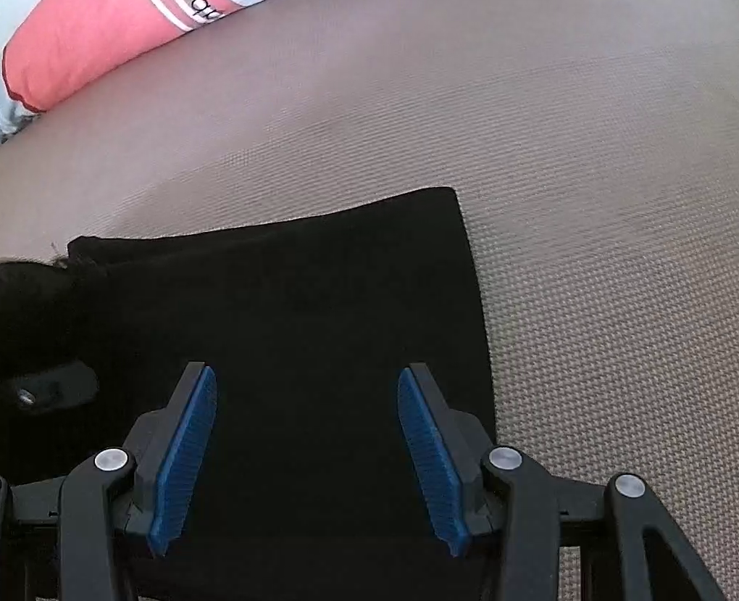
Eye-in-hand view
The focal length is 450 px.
Operator: Give me the range from the camera to the spot at column 441, row 28.
(A) 502 millimetres
(B) 290 millimetres
Robot: B
Operator: Do you think the spot at column 124, row 308 or the spot at column 215, row 63 is closer to the camera?
(A) the spot at column 124, row 308
(B) the spot at column 215, row 63
Robot: A
Operator: does the spot at column 473, row 496 sit further than 100 millimetres away from the lens
(A) No
(B) Yes
Robot: A
Operator: Give me the range from the camera to the spot at column 419, row 599.
(A) 145 millimetres
(B) 236 millimetres
Robot: A
Operator: What is the distance between the camera and the spot at column 338, row 330?
(A) 209 millimetres
(B) 434 millimetres
(C) 1874 millimetres
(D) 902 millimetres
Robot: A
Operator: camera to the spot at column 4, row 273 distance pls
(A) 674 millimetres
(B) 326 millimetres
(C) 158 millimetres
(D) 76 millimetres
Robot: C
